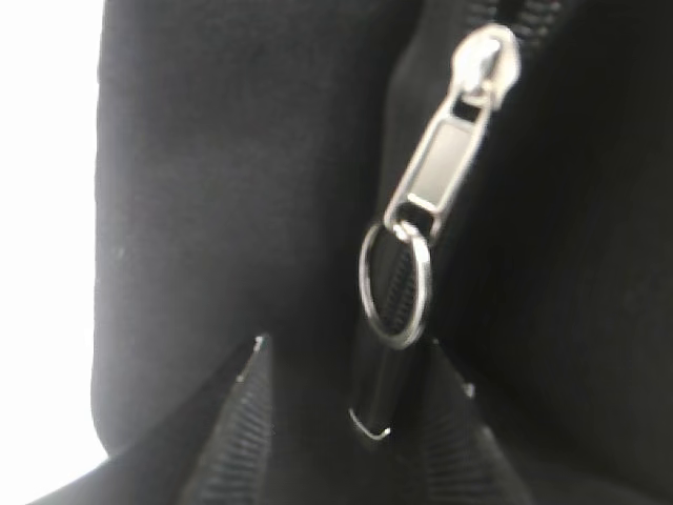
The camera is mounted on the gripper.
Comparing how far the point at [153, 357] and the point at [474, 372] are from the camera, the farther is the point at [153, 357].
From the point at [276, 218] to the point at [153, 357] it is 5 centimetres.
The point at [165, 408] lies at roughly 14 centimetres from the camera.
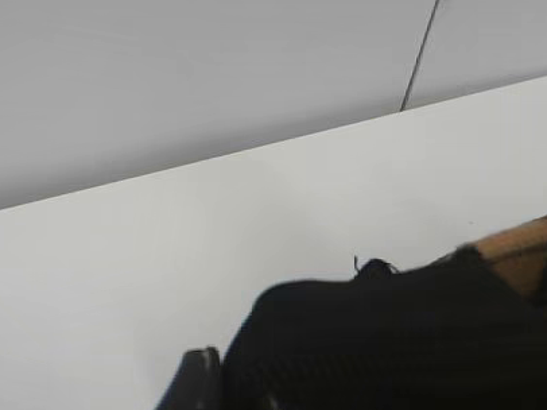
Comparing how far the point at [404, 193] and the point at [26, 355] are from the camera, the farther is the point at [404, 193].
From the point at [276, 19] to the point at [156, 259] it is 18 centimetres.
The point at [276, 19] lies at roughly 45 centimetres from the camera.
